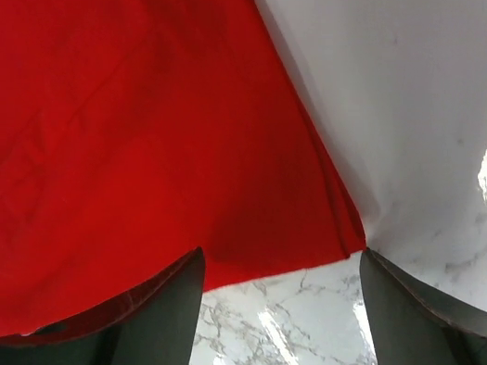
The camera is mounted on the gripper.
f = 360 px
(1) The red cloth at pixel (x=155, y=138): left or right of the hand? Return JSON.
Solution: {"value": "left"}
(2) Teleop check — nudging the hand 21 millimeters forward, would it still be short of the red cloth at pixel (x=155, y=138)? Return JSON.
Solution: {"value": true}
